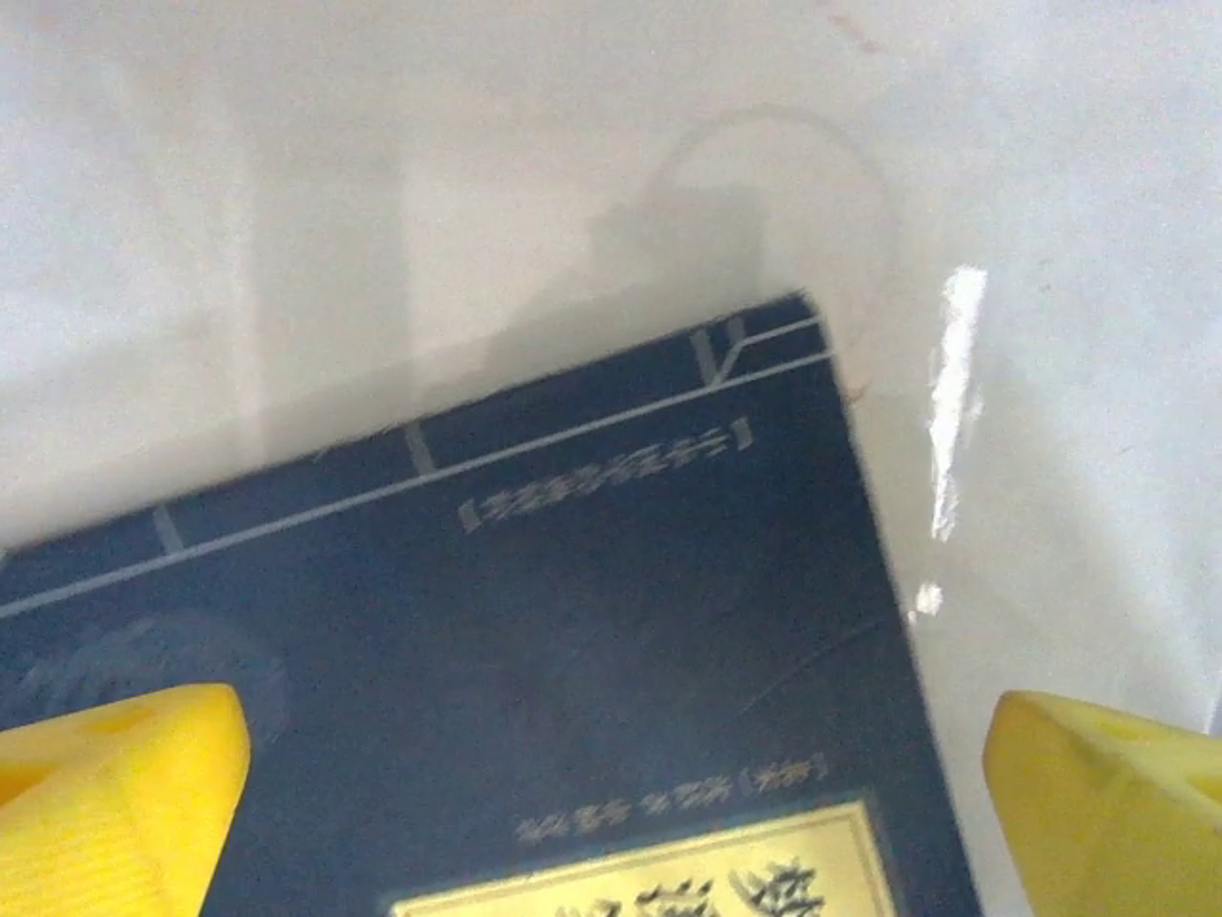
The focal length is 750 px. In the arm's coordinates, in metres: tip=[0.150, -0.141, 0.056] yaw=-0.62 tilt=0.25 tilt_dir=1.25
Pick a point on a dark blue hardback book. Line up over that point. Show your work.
Dark blue hardback book: pixel (569, 619)
Going straight down, the gripper lands at: (631, 618)
Offset right in the picture ≈ -0.010 m
Offset up in the picture ≈ -0.001 m
Picture right, in the arm's axes = (cos(yaw), sin(yaw)) = (cos(-0.62), sin(-0.62)) = (0.814, -0.581)
Picture up, in the arm's axes = (-sin(yaw), cos(yaw)) = (0.581, 0.814)
Move = offset right × picture right + offset up × picture up = -0.010 × (0.814, -0.581) + (-0.001) × (0.581, 0.814) = (-0.009, 0.005) m
Target = tip + move = (0.150, -0.141) + (-0.009, 0.005) = (0.141, -0.136) m
Distance to move = √((-0.009)² + 0.005²) = 0.010 m
Lined up before moving (within 0.02 m)? 0.010 < 0.02, so yes
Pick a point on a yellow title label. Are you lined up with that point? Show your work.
Yellow title label: pixel (808, 864)
Going straight down, the gripper lands at: (631, 618)
Offset right in the picture ≈ 0.033 m
Offset up in the picture ≈ -0.046 m
Picture right, in the arm's axes = (cos(yaw), sin(yaw)) = (cos(-0.62), sin(-0.62)) = (0.814, -0.581)
Picture up, in the arm's axes = (-sin(yaw), cos(yaw)) = (0.581, 0.814)
Move = offset right × picture right + offset up × picture up = 0.033 × (0.814, -0.581) + (-0.046) × (0.581, 0.814) = (0.000, -0.057) m
Target = tip + move = (0.150, -0.141) + (0.000, -0.057) = (0.150, -0.198) m
Distance to move = √(0.000² + (-0.057)²) = 0.057 m
Lined up (within 0.02 m)? 0.057 ≥ 0.02, so no
